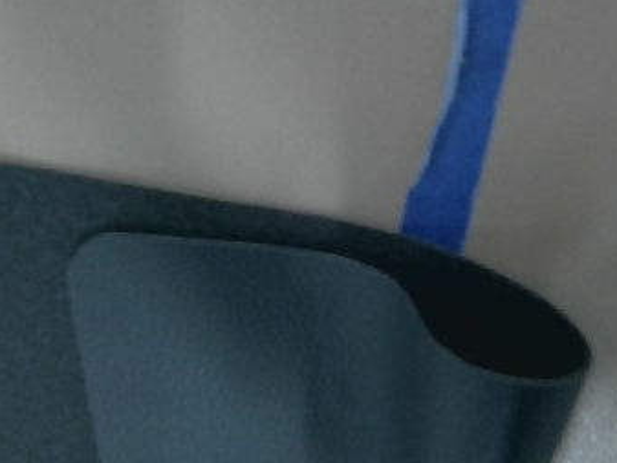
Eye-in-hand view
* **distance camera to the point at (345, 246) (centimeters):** 15.0
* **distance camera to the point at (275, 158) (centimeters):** 14.6
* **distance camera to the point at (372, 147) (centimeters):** 14.1
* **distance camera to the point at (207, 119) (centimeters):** 14.4
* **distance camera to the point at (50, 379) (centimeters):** 18.1
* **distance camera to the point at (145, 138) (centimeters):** 14.9
